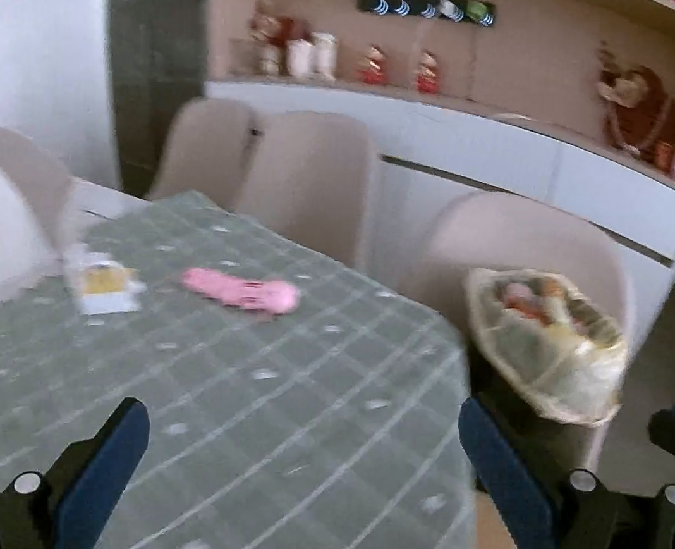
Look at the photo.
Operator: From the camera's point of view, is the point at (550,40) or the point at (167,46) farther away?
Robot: point at (167,46)
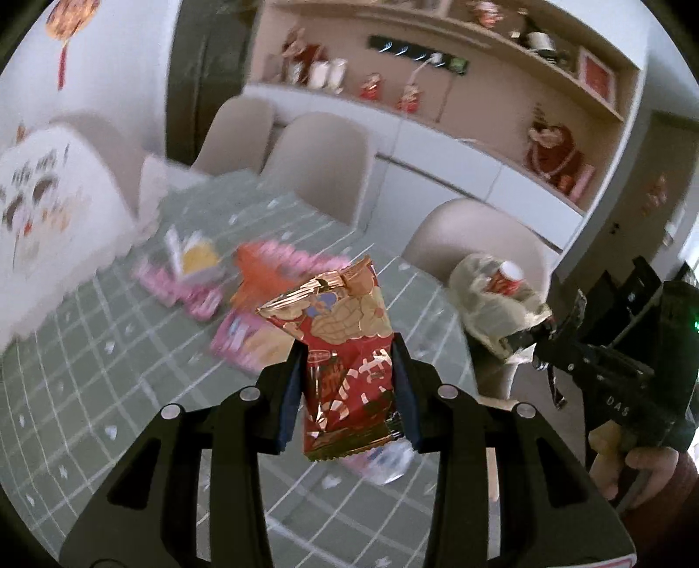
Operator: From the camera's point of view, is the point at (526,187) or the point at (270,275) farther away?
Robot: point at (526,187)
